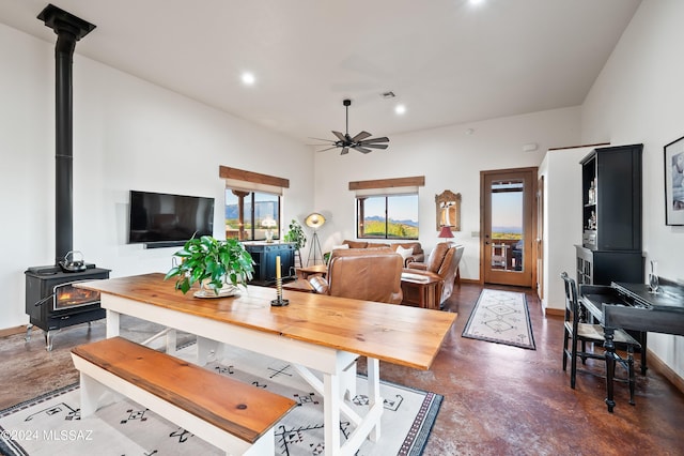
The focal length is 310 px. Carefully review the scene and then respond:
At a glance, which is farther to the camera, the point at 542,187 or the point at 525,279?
the point at 525,279

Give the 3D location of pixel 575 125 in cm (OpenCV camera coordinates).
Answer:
(412, -180, 539)

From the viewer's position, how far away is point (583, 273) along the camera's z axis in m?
3.48

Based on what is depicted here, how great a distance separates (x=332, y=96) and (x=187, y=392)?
4.58 metres

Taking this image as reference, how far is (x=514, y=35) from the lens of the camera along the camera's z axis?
3.33 meters

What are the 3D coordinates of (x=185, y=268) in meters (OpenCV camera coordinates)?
(-0.94, 0.24, 1.84)

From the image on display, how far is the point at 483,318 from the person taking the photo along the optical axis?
12.9 feet

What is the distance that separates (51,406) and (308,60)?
4.04 m

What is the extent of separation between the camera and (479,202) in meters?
6.14

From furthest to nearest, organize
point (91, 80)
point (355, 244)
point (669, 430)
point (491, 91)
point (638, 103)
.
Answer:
point (355, 244) → point (491, 91) → point (91, 80) → point (638, 103) → point (669, 430)

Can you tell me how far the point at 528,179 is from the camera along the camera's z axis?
5.77m

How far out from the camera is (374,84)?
4.48 m

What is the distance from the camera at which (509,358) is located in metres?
2.76

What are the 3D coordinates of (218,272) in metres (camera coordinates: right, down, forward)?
(-0.73, 0.26, 1.81)

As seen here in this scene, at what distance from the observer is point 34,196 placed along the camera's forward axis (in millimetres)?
3424

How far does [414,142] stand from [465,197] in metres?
1.66

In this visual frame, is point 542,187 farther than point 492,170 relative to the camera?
No

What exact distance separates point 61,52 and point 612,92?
6.29m

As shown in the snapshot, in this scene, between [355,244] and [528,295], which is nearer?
[528,295]

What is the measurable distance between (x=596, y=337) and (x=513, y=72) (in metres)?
3.50

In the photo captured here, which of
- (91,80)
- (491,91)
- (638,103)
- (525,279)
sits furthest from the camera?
(525,279)

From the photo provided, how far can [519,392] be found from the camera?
2.20m

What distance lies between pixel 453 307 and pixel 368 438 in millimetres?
3081
